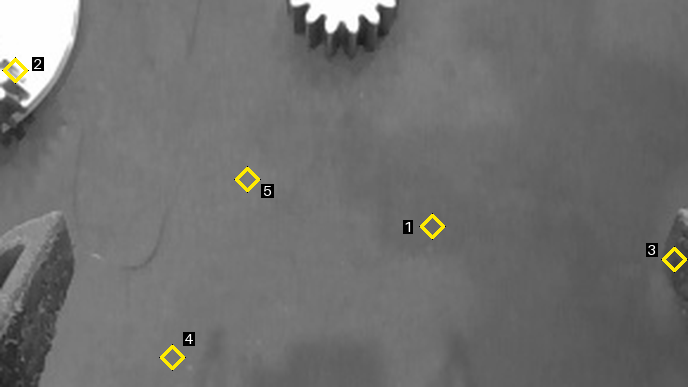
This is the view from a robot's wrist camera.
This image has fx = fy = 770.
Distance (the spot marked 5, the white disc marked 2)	113 mm
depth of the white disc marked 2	338 mm
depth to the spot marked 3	128 mm
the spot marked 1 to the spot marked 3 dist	224 mm
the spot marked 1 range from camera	352 mm
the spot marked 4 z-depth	339 mm
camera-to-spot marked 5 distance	353 mm
